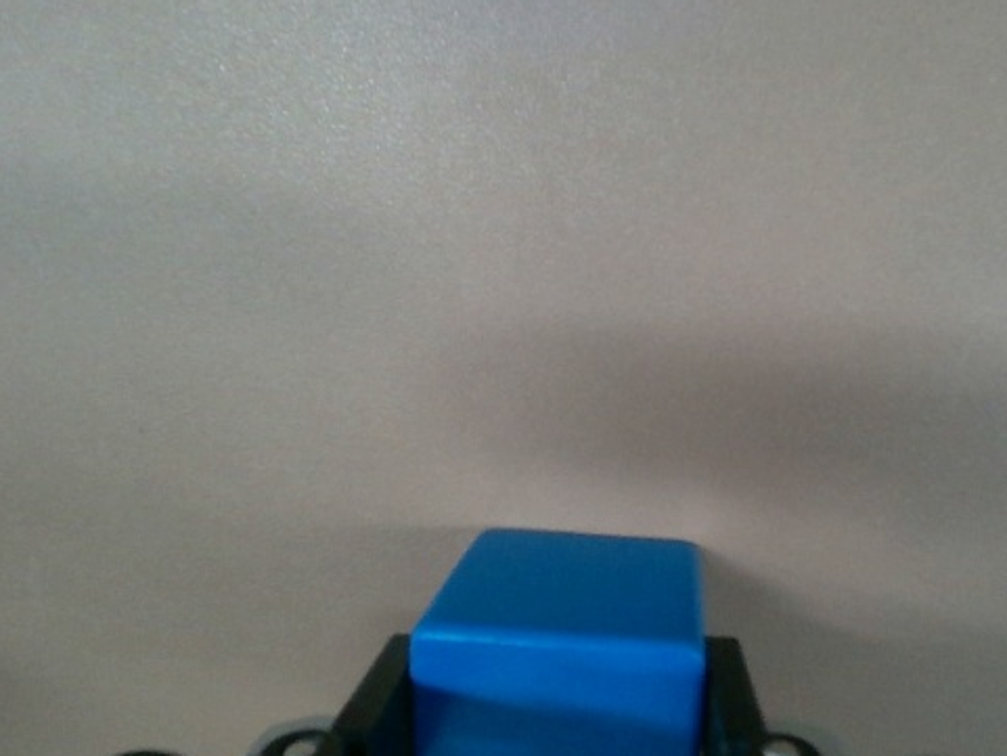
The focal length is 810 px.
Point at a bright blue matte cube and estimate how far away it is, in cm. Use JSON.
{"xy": [560, 650], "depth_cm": 13.3}
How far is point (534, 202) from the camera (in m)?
0.17
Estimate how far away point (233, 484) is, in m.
0.18
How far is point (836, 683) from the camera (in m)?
0.18
